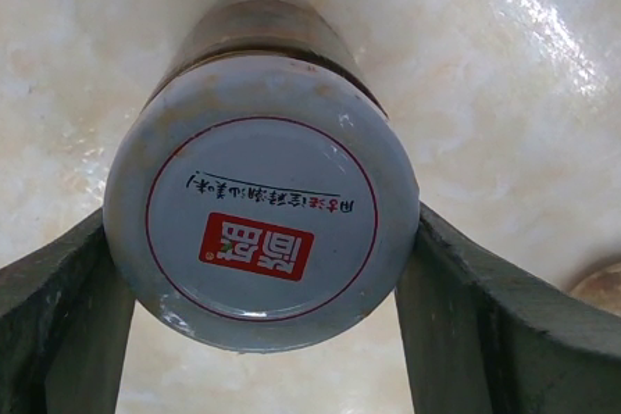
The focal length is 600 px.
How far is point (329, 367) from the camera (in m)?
0.249
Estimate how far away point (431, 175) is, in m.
0.214
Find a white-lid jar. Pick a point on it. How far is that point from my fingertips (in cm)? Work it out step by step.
Where the fingertips would meet: at (269, 206), depth ≈ 14.9 cm
White-lid jar: at (261, 195), depth ≈ 11.1 cm
Ahead = object depth - fingertip depth = 11.1 - 14.9 = -3.8 cm
Right of the fingertips ≈ 0.0 cm
Down from the fingertips ≈ -0.7 cm
Straight-line distance = √(ahead² + right² + down²) = √((-3.8)² + 0.0² + (-0.7)²) = 3.9 cm
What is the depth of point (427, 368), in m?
0.113
